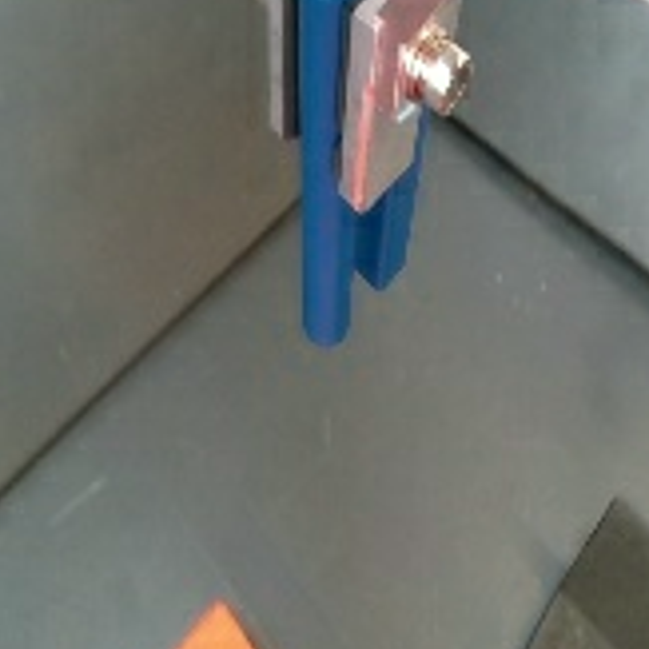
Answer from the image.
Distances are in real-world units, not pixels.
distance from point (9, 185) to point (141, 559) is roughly 15 centimeters
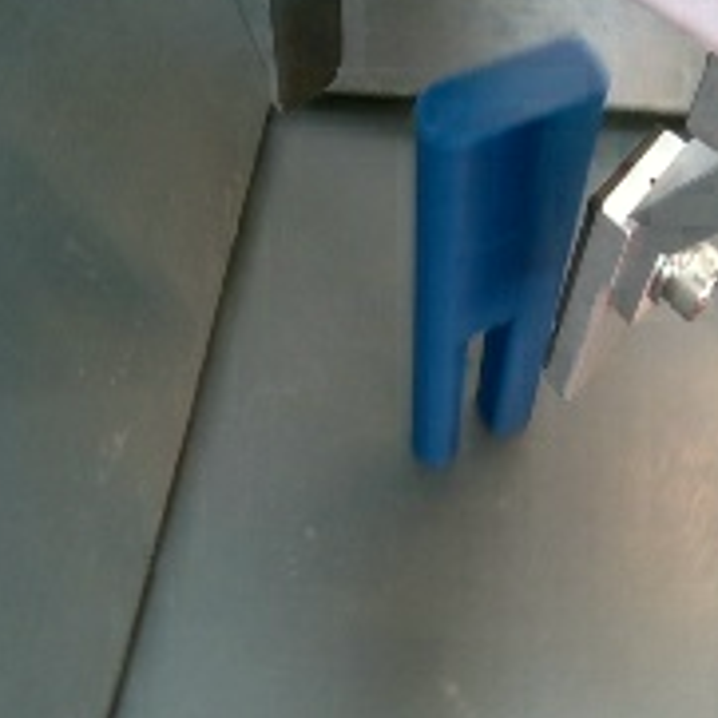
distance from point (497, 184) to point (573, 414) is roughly 10 centimeters
